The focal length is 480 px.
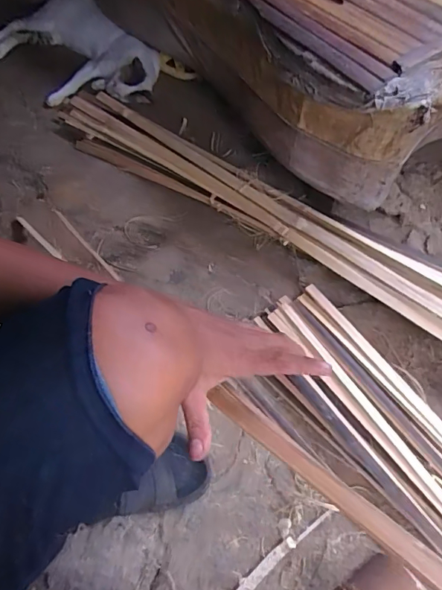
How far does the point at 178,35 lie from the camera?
3.405ft

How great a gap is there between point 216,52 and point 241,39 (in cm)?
10.7

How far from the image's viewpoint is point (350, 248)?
0.868 metres

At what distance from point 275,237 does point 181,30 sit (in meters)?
0.514

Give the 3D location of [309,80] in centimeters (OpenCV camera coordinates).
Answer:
(14.1, -34.2, 74.9)

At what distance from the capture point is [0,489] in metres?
0.319

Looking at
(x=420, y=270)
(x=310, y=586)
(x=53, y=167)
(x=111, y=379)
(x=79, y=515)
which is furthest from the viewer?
(x=53, y=167)

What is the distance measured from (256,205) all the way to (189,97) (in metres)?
0.404

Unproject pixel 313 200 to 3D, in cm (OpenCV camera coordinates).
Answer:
(19.4, -19.7, 99.1)

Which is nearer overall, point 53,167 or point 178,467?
point 178,467

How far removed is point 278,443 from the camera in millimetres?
423

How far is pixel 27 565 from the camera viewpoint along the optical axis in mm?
373

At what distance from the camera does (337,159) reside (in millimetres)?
824

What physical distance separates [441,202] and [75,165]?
2.622ft

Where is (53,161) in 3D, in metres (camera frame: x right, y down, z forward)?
(-0.359, -0.288, 1.016)

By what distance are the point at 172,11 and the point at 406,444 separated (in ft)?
3.150

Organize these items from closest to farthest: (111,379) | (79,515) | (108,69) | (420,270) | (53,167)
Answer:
(111,379) → (79,515) → (420,270) → (53,167) → (108,69)

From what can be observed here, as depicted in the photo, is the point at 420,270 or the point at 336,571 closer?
the point at 336,571

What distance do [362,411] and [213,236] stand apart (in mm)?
426

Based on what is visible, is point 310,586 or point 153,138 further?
point 153,138

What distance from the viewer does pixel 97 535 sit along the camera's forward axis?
2.225 feet

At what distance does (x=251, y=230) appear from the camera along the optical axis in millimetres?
945

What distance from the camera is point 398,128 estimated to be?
0.736m
